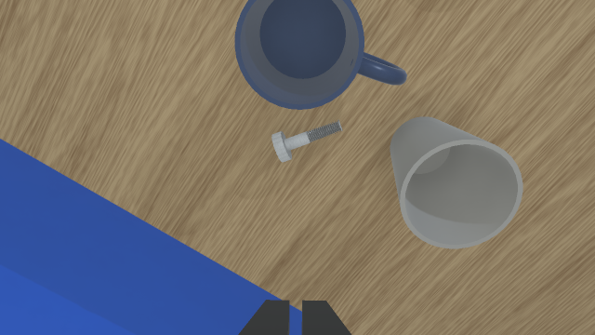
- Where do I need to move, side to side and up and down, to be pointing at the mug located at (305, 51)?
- right by 0.005 m; up by 0.055 m
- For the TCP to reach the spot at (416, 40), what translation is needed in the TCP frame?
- right by 0.089 m; up by 0.063 m; forward by 0.225 m
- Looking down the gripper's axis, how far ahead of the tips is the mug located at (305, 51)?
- 0.223 m
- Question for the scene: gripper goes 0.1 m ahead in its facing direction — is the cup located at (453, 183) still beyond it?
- yes
